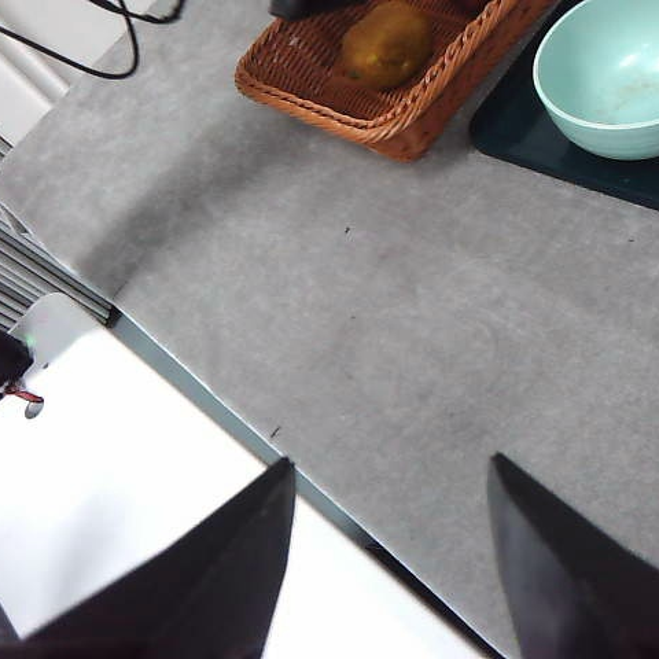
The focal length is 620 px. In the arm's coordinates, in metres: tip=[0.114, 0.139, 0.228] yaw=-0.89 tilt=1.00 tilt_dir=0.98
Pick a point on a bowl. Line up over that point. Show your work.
Bowl: pixel (634, 76)
Spot straight below the gripper: (577, 618)
Offset right in the image ≈ 0.088 m
Offset up in the image ≈ 0.319 m
Image right, in the arm's axes = (cos(yaw), sin(yaw)) = (cos(-0.89), sin(-0.89)) = (0.629, -0.777)
Image up, in the arm's axes = (-sin(yaw), cos(yaw)) = (0.777, 0.629)
Move = offset right × image right + offset up × image up = 0.088 × (0.629, -0.777) + 0.319 × (0.777, 0.629) = (0.303, 0.132) m
New position = tip + move = (0.114, 0.139) + (0.303, 0.132) = (0.417, 0.271) m
Distance to move = √(0.303² + 0.132²) = 0.331 m
Lined up before the move (within 0.02 m)? 0.331 ≥ 0.02, so no
